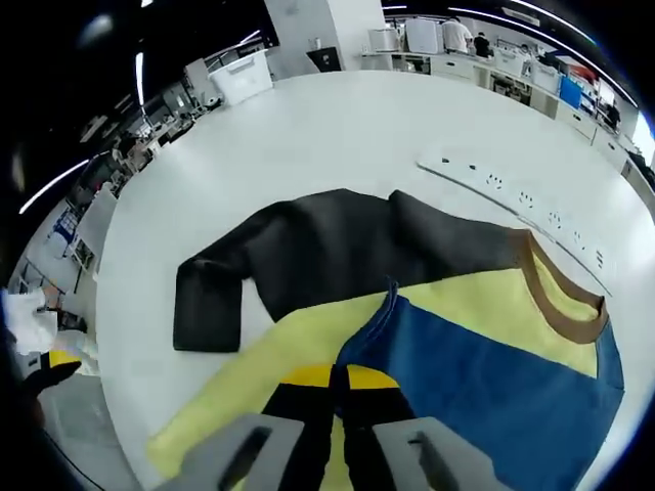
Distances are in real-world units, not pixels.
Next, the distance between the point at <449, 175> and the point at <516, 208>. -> around 0.081 m
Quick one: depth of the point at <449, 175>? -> around 0.193 m
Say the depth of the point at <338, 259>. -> around 0.159 m
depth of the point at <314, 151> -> around 0.266 m
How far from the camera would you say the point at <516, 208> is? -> around 0.156 m
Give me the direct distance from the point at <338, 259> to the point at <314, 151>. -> around 0.187 m
